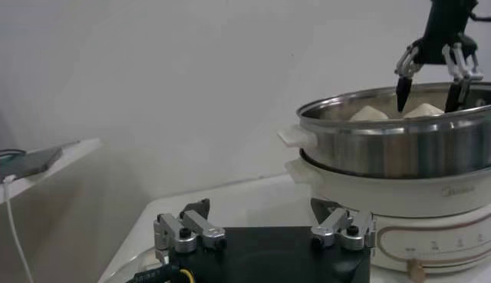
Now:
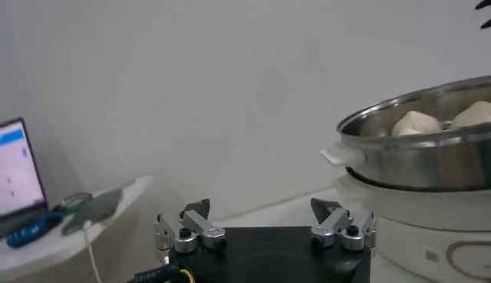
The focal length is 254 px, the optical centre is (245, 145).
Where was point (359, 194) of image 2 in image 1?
[308, 176]
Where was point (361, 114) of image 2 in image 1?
[322, 103]
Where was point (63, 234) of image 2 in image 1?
out of view
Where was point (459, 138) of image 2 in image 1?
[403, 129]
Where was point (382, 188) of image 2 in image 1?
[329, 172]
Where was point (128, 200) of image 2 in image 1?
[68, 159]
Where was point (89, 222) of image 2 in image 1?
[12, 177]
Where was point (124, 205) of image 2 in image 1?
[62, 163]
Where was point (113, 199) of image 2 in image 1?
[50, 157]
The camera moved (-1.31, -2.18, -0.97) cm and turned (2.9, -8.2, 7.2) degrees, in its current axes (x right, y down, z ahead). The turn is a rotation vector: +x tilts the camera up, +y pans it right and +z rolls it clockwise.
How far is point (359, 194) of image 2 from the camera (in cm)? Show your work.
In image 1: (308, 176)
Lens distortion: small
With the camera's turn undone = (308, 176) rotated by (-2.9, 8.2, -7.2) degrees = (353, 180)
Parallax in y = 180 − 194 = -14 px
Pixels from centre = 180 − 145 = 35 px
Depth = (focal length × move down − pixels from centre × move ahead) / parallax = (254 × (-2.18) − 35 × (-0.97)) / (-14) = (-553.72 − (-33.95)) / (-14) = -519.77 / (-14) = 37.1 cm
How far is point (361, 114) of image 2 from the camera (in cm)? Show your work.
In image 1: (322, 103)
Lens distortion: small
With the camera's turn undone = (322, 103) rotated by (-2.9, 8.2, -7.2) degrees = (357, 102)
Parallax in y = 102 − 114 = -12 px
Pixels from centre = 102 − 145 = -43 px
Depth = (focal length × move down − pixels from centre × move ahead) / parallax = (254 × (-2.18) − (-43) × (-0.97)) / (-12) = (-553.72 − 41.71) / (-12) = -595.43 / (-12) = 49.6 cm
